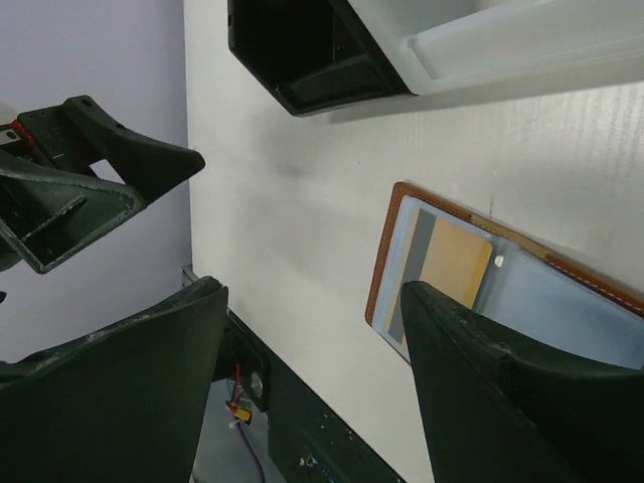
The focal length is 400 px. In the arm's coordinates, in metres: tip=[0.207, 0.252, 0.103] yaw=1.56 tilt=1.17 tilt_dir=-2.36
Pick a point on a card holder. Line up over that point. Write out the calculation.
Card holder: pixel (495, 271)
Where the gripper would land: (471, 261)
Error right in the picture ≈ 0.013 m
Error up in the picture ≈ -0.002 m
Picture right, in the arm's axes = (cos(yaw), sin(yaw)) = (cos(1.56), sin(1.56)) = (0.011, 1.000)
Picture up, in the arm's axes = (-sin(yaw), cos(yaw)) = (-1.000, 0.011)
Move = error right · picture right + error up · picture up = 0.013 · (0.011, 1.000) + (-0.002) · (-1.000, 0.011) = (0.002, 0.013) m
New position = tip + move = (0.207, 0.252) + (0.002, 0.013) = (0.209, 0.265) m
Distance to move = √(0.002² + 0.013²) = 0.013 m
Lined up before the move (within 0.02 m)? 0.013 < 0.02, so yes
